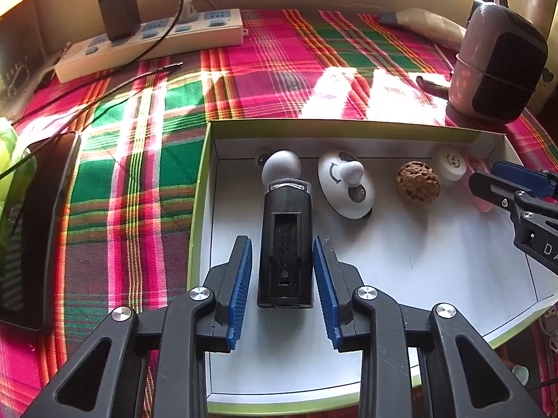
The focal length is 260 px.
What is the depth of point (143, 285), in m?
0.121
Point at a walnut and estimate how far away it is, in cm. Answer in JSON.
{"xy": [418, 181], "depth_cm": 14.4}
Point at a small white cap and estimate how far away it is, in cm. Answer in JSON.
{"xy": [450, 164], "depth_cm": 16.1}
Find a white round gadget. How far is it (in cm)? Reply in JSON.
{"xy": [345, 185], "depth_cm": 14.2}
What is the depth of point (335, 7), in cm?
40.2
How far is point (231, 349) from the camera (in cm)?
6.6
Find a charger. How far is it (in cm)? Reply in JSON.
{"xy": [120, 13], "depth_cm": 22.0}
